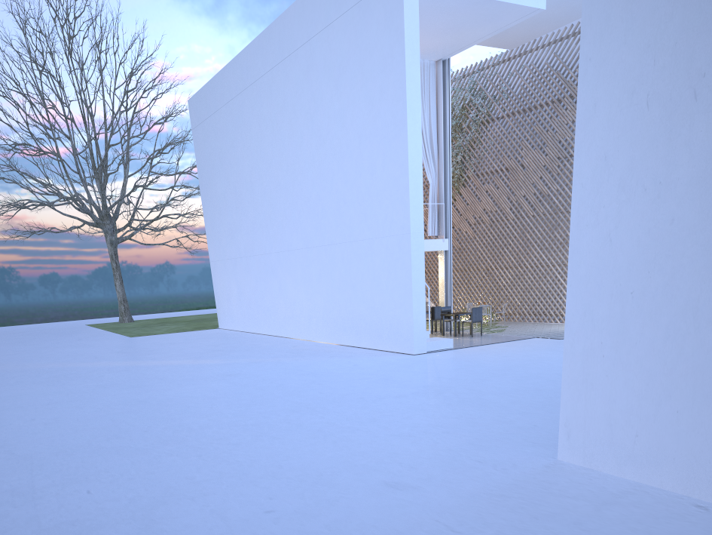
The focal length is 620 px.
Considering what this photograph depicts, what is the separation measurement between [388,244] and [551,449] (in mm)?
5068

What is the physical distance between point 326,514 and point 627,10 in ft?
7.82

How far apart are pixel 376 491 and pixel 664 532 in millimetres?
1296

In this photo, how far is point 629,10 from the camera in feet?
9.91

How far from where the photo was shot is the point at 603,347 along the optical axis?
3015 mm

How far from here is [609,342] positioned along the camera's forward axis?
2.98 meters

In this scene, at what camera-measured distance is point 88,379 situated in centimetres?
748

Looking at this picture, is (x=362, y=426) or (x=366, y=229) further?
(x=366, y=229)

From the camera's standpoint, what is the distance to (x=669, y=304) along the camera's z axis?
274cm

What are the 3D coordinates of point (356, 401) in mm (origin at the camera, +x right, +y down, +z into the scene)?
(-3, 1056, 5159)

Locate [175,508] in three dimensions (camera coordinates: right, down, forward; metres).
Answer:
(-0.88, 1.09, 2.81)

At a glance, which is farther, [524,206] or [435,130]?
[524,206]

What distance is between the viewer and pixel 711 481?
8.14 feet

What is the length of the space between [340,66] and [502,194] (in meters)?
4.03

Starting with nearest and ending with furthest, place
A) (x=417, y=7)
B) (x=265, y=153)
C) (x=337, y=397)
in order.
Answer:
(x=337, y=397) → (x=417, y=7) → (x=265, y=153)

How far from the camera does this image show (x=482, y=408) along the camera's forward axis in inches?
181

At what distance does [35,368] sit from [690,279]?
8.76 m

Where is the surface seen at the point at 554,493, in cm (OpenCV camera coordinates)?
(92, 98, 269)

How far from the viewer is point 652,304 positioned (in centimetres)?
281

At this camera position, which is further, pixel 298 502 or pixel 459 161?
pixel 459 161

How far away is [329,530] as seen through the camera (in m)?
2.42

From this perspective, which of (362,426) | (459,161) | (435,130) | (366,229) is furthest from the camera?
(459,161)

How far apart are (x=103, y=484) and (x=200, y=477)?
1.75 feet
